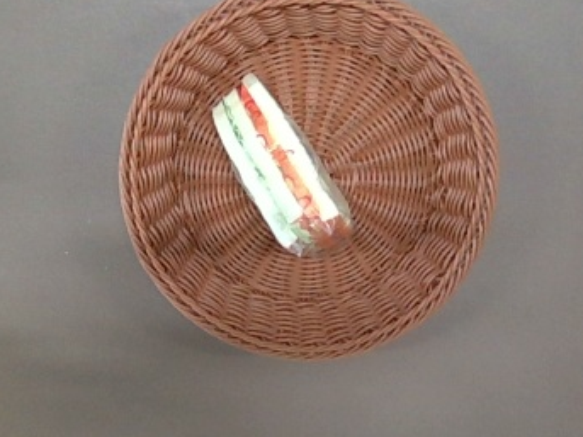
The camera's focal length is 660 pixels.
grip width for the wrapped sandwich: 0.054 m
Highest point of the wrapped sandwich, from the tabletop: 0.134 m
